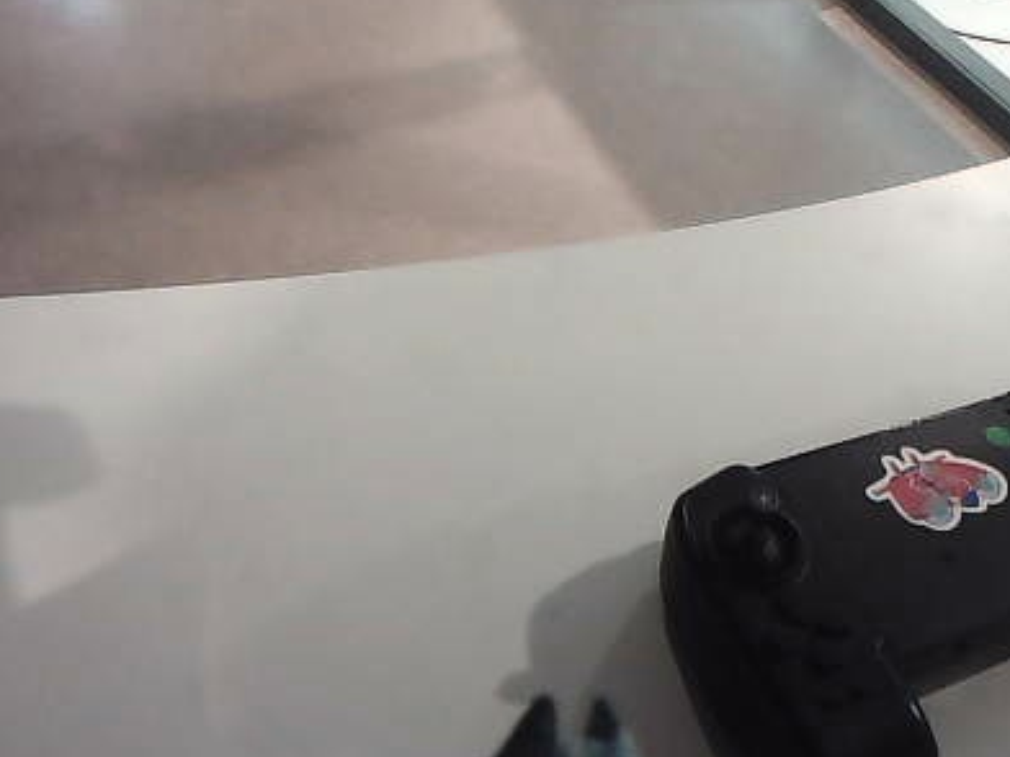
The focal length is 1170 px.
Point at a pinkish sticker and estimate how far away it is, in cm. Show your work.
Pixel: (941, 485)
Endpoints: (884, 470), (986, 506)
Apparent size = sqrt((986 - 884)^2 + (506 - 470)^2) = 108 px
Physical size ≈ 3.5 cm
Distance = focal length * physical size / apparent size = 1170 * 3.5 / 108 = 37.9 cm
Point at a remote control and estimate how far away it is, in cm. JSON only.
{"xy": [843, 575], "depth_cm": 35.0}
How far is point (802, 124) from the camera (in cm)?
194.7
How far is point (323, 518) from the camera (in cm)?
37.0
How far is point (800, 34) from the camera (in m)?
2.194
